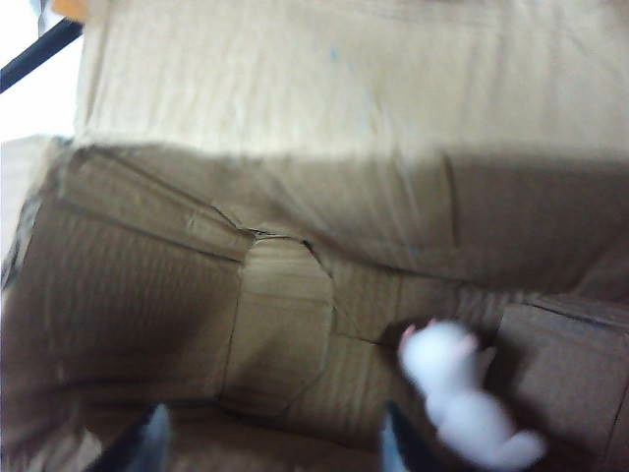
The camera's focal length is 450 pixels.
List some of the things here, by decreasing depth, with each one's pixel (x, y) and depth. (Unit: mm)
white cat toy: [441, 360], 195 mm
brown cardboard box: [250, 206], 182 mm

